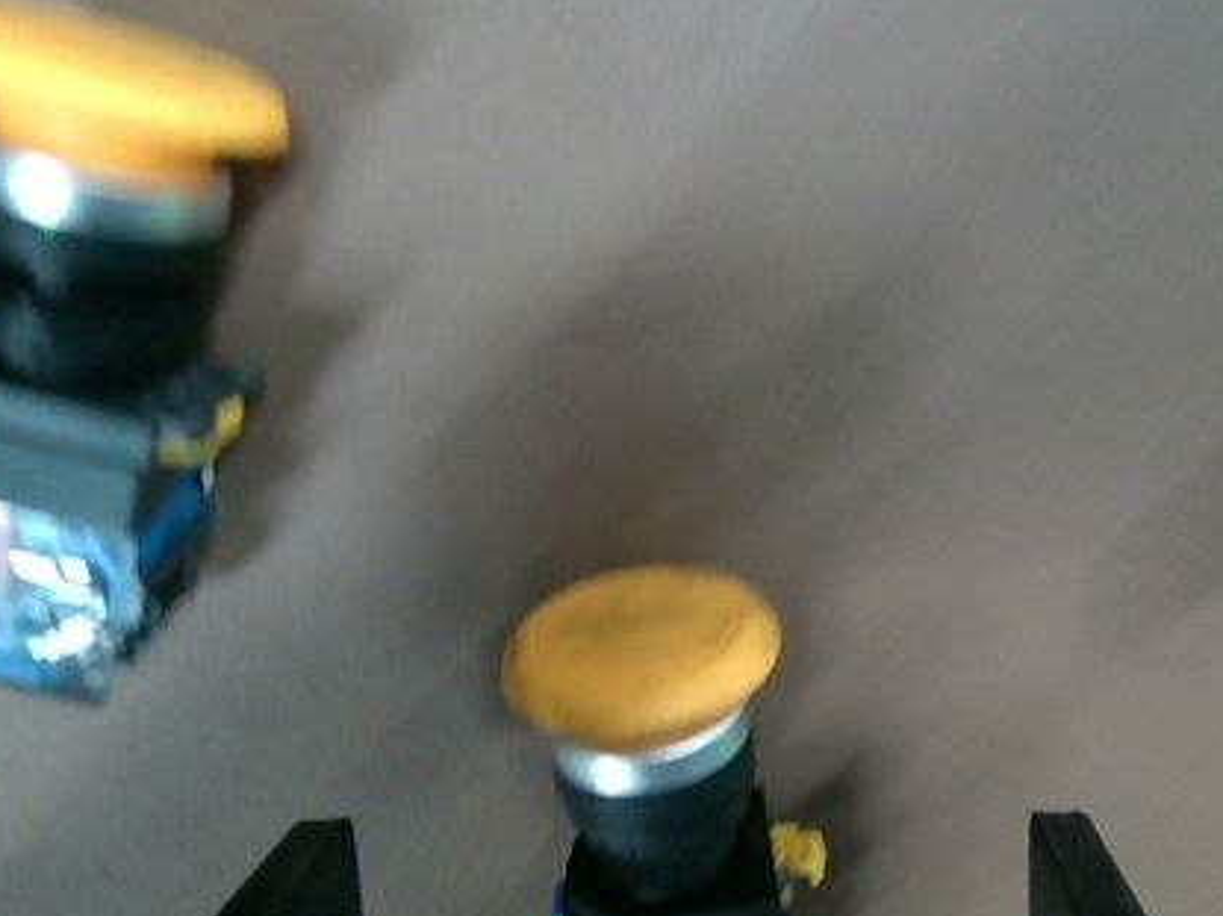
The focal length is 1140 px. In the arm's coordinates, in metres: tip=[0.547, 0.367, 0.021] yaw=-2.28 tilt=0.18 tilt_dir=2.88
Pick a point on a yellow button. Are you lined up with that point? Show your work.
Yellow button: pixel (652, 817)
Where the gripper would land: (694, 837)
Offset right in the picture ~ -0.006 m
Offset up in the picture ~ 0.007 m
Picture right, in the arm's axes = (cos(yaw), sin(yaw)) = (cos(-2.28), sin(-2.28)) = (-0.651, -0.759)
Picture up, in the arm's axes = (-sin(yaw), cos(yaw)) = (0.759, -0.651)
Move = offset right * picture right + offset up * picture up = -0.006 * (-0.651, -0.759) + 0.007 * (0.759, -0.651) = (0.009, 0.000) m
Goal = tip + move = (0.547, 0.367) + (0.009, 0.000) = (0.556, 0.367) m
Distance to move = sqrt(0.009**2 + 0.000**2) = 0.009 m
Lined up (within 0.02 m)? 0.009 < 0.02, so yes
